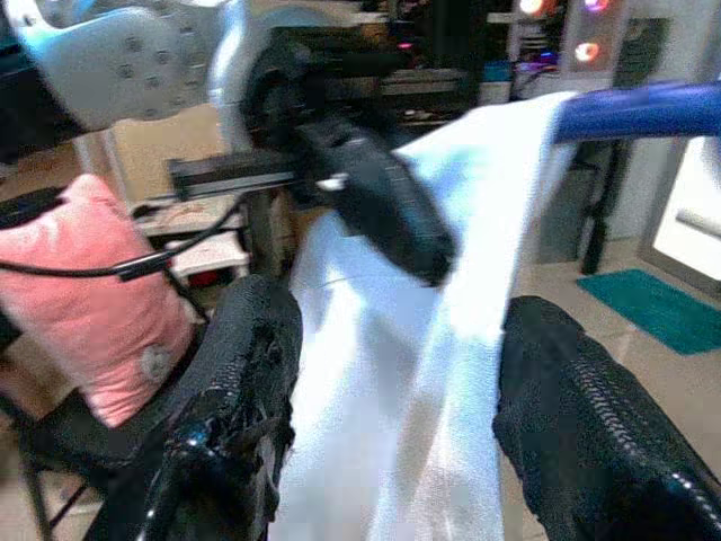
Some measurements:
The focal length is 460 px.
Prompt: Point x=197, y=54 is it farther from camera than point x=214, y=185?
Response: yes

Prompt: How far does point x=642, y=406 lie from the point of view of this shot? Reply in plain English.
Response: 6.3 cm from the camera.

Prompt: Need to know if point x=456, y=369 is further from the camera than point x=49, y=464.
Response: no

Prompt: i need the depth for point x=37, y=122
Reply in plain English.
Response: 19.5 cm.

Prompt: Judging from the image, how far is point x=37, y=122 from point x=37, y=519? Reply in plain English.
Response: Around 97.9 cm.

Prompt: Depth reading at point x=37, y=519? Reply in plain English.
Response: Depth: 86.2 cm.

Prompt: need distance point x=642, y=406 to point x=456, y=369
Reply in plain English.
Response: About 3.3 cm.

